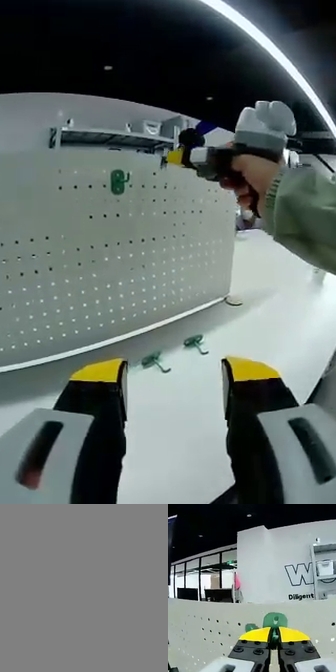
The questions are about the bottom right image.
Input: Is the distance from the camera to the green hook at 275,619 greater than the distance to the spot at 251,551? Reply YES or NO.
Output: NO
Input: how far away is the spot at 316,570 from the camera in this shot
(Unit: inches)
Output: 69.5 in
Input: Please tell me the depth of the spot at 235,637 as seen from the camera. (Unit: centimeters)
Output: 22.3 cm
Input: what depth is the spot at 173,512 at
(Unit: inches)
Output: 82.9 in
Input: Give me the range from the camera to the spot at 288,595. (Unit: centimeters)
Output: 260.7 cm
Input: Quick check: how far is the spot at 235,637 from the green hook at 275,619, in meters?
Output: 0.128 m
